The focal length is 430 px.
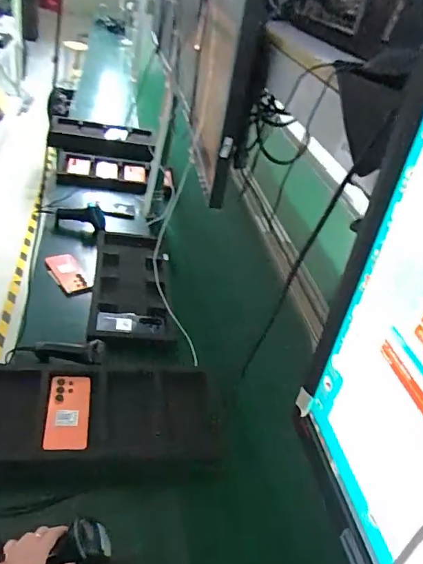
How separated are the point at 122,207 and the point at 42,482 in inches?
41.23

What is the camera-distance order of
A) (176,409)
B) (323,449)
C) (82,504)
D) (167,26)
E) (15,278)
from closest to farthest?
(323,449) → (82,504) → (176,409) → (167,26) → (15,278)

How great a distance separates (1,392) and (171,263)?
0.685m

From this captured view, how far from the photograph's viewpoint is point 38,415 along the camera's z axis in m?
0.762

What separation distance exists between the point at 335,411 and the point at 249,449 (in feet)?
1.642

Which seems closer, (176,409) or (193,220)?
(176,409)

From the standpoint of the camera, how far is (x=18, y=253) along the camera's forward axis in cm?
238.9

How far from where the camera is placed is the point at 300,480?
2.440ft

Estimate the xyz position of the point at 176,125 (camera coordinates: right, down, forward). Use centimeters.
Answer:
(-10.0, -43.0, 122.2)

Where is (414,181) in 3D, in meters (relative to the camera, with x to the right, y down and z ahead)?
(0.111, -0.054, 0.251)

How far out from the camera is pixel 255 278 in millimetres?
1319

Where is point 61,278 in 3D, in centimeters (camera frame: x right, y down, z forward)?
(-41.9, -1.0, 116.9)

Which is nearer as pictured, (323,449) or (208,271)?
(323,449)

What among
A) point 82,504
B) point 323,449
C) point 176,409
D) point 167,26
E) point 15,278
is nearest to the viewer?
point 323,449

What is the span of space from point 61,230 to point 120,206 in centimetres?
24.6

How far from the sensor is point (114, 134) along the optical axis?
6.660ft

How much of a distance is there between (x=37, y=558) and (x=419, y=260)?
0.608 meters

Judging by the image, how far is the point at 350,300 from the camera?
1.039 feet

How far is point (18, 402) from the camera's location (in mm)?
773

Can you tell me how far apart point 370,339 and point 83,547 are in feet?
1.787

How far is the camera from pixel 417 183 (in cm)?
24.9

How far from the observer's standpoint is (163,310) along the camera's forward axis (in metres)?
1.107

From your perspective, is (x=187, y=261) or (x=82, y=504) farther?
(x=187, y=261)
